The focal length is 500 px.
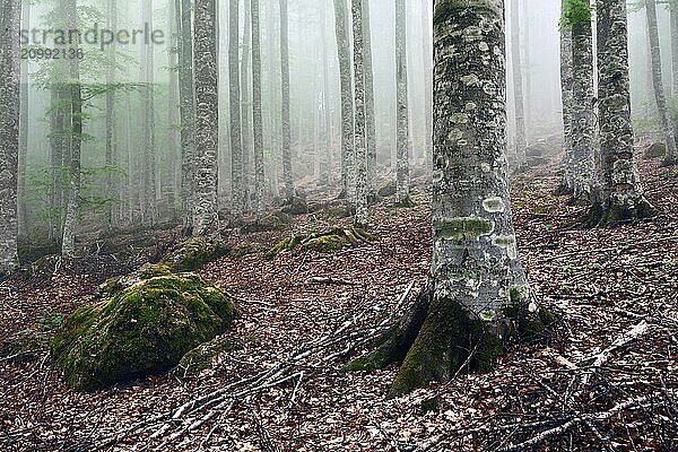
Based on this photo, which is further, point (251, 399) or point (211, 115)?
point (211, 115)

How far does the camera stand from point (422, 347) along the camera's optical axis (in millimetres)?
4160

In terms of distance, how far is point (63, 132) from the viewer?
1792cm

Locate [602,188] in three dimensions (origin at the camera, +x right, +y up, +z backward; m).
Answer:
(4.58, 0.66, -8.66)

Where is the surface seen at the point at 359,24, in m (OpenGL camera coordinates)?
(0.56, 5.41, -13.38)

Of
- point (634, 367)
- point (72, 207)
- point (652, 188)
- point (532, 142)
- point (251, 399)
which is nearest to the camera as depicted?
point (634, 367)

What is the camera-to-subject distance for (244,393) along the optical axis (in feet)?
14.8

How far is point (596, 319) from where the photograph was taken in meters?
4.66

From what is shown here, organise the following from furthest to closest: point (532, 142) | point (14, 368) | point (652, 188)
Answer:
point (532, 142) → point (652, 188) → point (14, 368)

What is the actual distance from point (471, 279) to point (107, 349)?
3.96 metres

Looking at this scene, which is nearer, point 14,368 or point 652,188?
point 14,368

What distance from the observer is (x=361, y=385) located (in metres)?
4.27

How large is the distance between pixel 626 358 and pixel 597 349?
10.1 inches

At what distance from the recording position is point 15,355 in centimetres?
677

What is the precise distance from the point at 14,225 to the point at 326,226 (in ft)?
26.1

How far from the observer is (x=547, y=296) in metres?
5.50

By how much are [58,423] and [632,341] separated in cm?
516

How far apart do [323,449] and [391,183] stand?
2072 centimetres

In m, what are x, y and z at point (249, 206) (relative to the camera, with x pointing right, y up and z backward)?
(-4.23, 0.93, -23.47)

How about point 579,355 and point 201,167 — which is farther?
point 201,167

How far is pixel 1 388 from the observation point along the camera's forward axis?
19.3 feet

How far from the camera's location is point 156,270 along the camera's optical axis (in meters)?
8.25

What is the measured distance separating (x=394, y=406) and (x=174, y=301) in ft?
11.0
